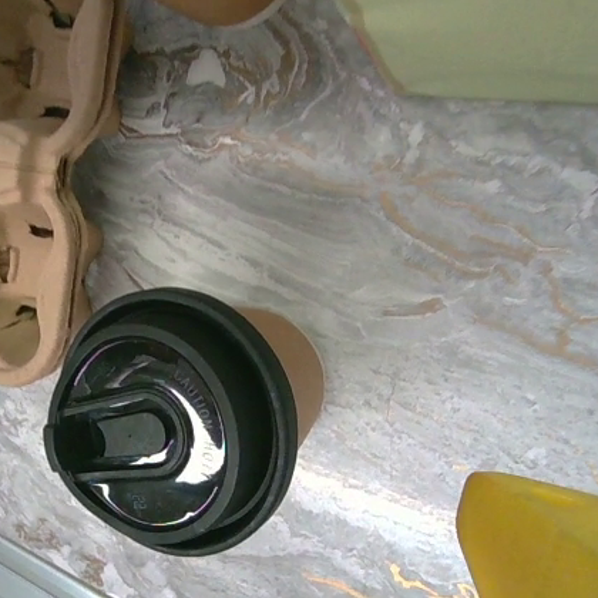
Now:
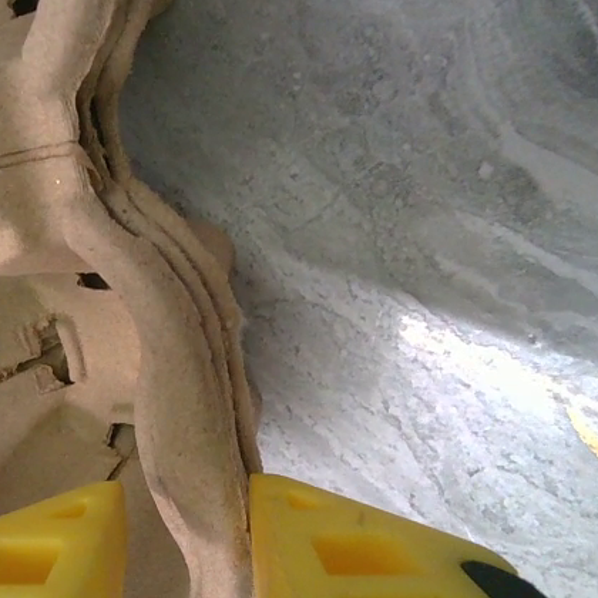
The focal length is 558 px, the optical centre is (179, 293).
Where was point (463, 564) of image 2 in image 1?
on the gripper
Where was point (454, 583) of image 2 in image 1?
on the gripper
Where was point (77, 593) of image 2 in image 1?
on the gripper
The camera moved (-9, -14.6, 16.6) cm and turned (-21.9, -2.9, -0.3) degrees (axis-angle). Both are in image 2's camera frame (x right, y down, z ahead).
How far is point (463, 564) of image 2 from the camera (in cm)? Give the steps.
Match in image 1: it moves with the camera, so can't triangulate
Depth ~ 6.2 cm
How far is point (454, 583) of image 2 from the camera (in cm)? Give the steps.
Match in image 1: it moves with the camera, so can't triangulate
Depth ~ 5.9 cm
